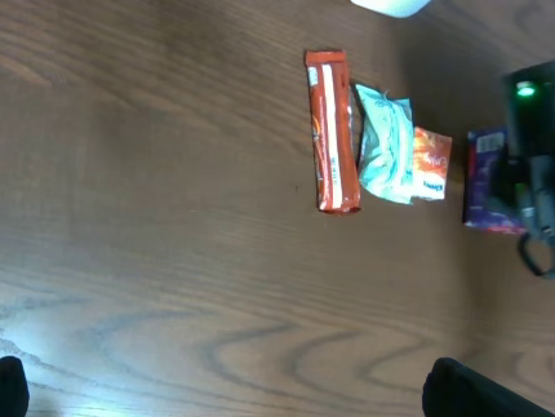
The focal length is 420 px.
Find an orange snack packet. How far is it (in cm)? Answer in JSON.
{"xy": [338, 185], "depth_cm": 44.7}
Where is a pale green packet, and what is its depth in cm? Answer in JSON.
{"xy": [387, 150], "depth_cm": 45.2}
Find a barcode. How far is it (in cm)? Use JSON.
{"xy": [491, 142], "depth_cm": 49.6}
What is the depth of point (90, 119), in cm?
38.3
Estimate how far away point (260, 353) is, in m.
0.439
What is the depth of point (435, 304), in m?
0.513
